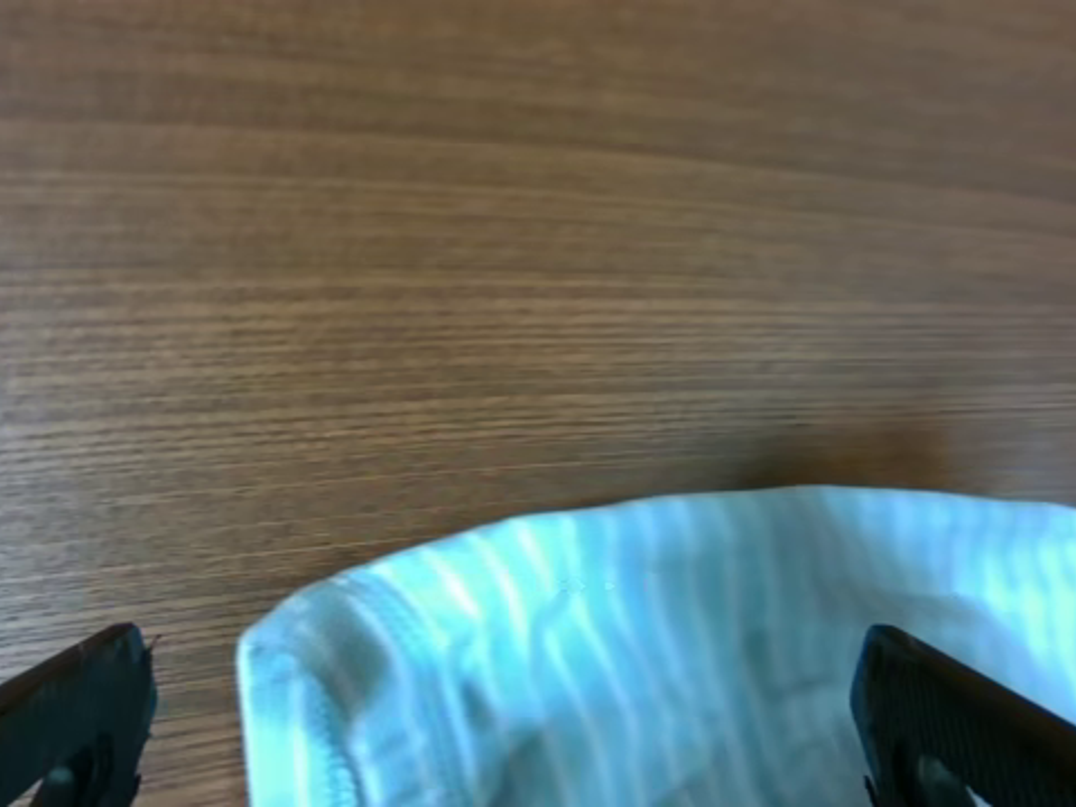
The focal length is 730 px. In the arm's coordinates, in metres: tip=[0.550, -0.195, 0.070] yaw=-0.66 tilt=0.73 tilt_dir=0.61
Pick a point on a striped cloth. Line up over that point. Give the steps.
Striped cloth: pixel (590, 657)
Going straight down, the gripper lands at: (423, 627)
Error right in the picture ≈ 0.041 m
Error up in the picture ≈ -0.007 m
Picture right, in the arm's axes = (cos(yaw), sin(yaw)) = (cos(-0.66), sin(-0.66)) = (0.790, -0.613)
Picture up, in the arm's axes = (-sin(yaw), cos(yaw)) = (0.613, 0.790)
Move = error right × picture right + error up × picture up = 0.041 × (0.790, -0.613) + (-0.007) × (0.613, 0.790) = (0.028, -0.031) m
New position = tip + move = (0.550, -0.195) + (0.028, -0.031) = (0.578, -0.226) m
Length of the move = √(0.028² + (-0.031)²) = 0.042 m
Lined up to begin with (within 0.02 m)? 0.042 ≥ 0.02, so no
